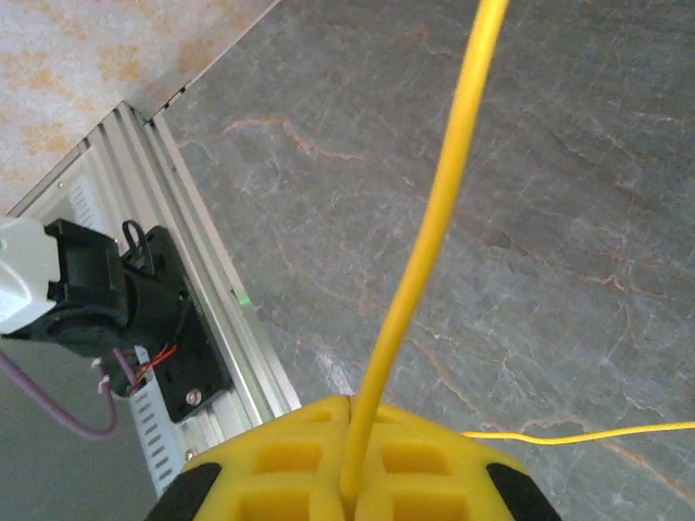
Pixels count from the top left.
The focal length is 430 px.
Input: Which one is less deep in the scene, the spot at pixel 644,163 or the spot at pixel 229,134?
Output: the spot at pixel 644,163
Input: Which one is less deep in the scene, the spot at pixel 522,35 or the spot at pixel 33,332?
Output: the spot at pixel 33,332
Input: Which one is less deep in the scene, the spot at pixel 223,73 or the spot at pixel 581,155?
Output: the spot at pixel 581,155
Input: What distance separates the spot at pixel 470,354 from the camera? Measure in metres.
Output: 0.301 m
Input: Say how far the spot at pixel 522,35 is from the spot at pixel 223,73. Measure in metres.
Output: 0.323 m
Input: Calculate the distance from the spot at pixel 229,134 to the spot at pixel 470,354. Measure in metres.
Output: 0.335 m
